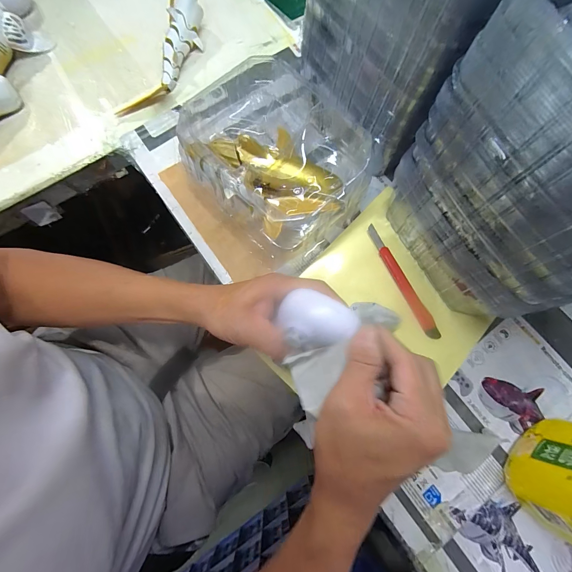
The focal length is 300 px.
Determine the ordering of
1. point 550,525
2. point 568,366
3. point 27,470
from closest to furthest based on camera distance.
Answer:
point 27,470
point 550,525
point 568,366

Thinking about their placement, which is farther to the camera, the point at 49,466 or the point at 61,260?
the point at 61,260

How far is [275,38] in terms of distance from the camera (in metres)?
0.48

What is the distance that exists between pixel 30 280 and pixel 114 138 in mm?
231

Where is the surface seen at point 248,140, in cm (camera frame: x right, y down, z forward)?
(-4.5, -16.9, 34.4)

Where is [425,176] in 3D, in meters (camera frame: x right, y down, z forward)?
(0.138, -0.109, 0.300)

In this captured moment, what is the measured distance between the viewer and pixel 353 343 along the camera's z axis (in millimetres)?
240

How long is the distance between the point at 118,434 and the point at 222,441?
20.2 centimetres

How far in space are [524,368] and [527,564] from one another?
0.19m

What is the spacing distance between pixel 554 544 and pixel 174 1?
823mm

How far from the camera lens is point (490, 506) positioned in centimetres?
31.6

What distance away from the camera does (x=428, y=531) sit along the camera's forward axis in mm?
306

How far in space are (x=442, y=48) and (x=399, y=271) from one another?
22.0cm

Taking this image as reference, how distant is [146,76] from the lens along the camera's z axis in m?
0.46

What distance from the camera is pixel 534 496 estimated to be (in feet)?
0.93

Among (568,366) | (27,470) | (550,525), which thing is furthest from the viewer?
(568,366)

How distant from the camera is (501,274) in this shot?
0.27m

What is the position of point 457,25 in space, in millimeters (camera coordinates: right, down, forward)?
(136, -208, 241)

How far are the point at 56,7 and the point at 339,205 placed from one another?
0.63 metres

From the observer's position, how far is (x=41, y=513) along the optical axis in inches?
7.05

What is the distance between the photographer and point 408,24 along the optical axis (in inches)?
10.12

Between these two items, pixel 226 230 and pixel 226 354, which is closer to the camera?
pixel 226 230

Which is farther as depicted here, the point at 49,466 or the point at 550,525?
the point at 550,525
